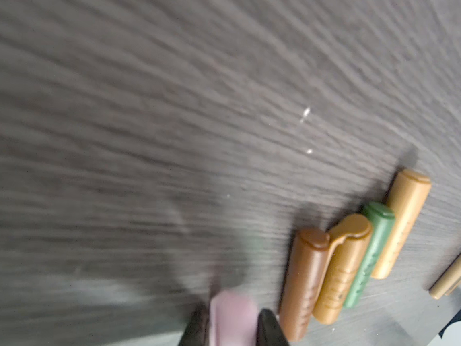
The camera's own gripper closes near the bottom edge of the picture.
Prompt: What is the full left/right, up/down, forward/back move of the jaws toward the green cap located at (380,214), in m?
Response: Roughly 0.06 m right, 0.03 m up and 0.03 m forward.

